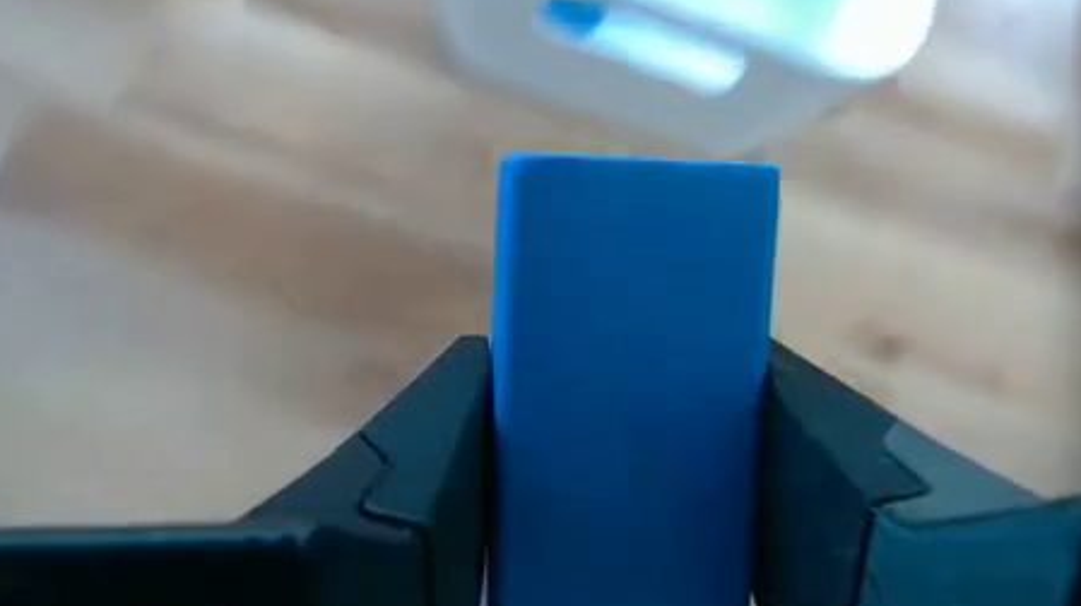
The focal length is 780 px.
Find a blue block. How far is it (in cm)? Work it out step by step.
Location: (634, 236)
Edge pixels: (494, 406), (757, 417)
Size in the image = √((757 - 494)² + (417 - 406)²) = 263 px
True size ≈ 2.8 cm
Distance from the camera = focal length × true size / size in the image = 780 × 2.8 / 263 = 8.3 cm
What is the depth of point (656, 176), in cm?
8.4
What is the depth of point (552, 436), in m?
0.08
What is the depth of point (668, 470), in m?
0.08
